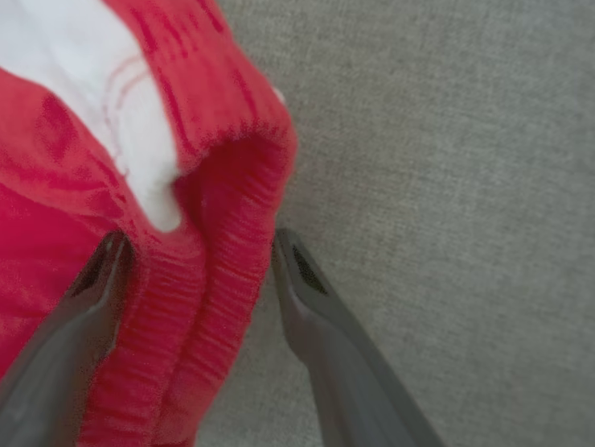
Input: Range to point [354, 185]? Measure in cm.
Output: 9.6 cm
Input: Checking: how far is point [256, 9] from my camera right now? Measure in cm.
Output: 9.4 cm
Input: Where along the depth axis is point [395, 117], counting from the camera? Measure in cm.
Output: 9.6 cm
